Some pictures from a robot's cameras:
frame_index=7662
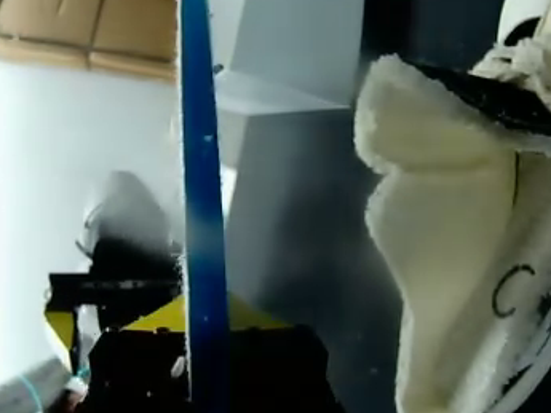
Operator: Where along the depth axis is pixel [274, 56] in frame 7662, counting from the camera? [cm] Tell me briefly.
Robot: Estimated at 31.1 centimeters.
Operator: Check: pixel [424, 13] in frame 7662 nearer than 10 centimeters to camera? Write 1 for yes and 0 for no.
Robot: 0
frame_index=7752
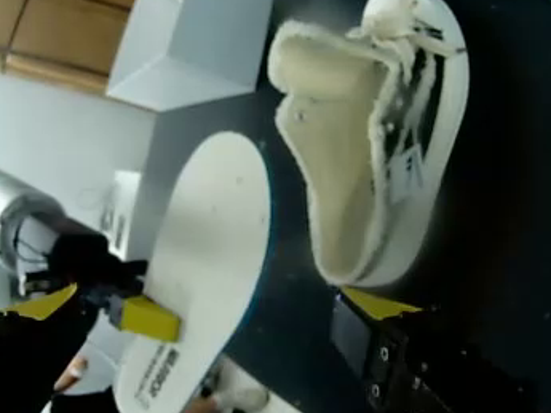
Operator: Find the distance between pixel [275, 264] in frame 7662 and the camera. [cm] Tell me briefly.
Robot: Depth: 48.0 centimeters.
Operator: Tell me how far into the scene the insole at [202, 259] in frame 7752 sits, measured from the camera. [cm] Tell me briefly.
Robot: Close to 20.2 centimeters.
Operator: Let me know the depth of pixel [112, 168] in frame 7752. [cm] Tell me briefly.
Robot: The camera is 146.0 centimeters from pixel [112, 168] in frame 7752.
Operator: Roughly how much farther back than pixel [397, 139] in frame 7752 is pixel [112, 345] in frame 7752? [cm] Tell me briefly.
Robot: That's about 142.8 centimeters.
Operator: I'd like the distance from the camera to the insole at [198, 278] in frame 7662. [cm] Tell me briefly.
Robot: Looks like 6.8 centimeters.
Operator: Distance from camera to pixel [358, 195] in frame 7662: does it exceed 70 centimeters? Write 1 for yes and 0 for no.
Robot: 0
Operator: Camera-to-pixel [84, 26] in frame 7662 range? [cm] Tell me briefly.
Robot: Looks like 111.2 centimeters.
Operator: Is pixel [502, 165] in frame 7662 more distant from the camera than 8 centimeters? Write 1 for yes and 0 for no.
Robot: 1
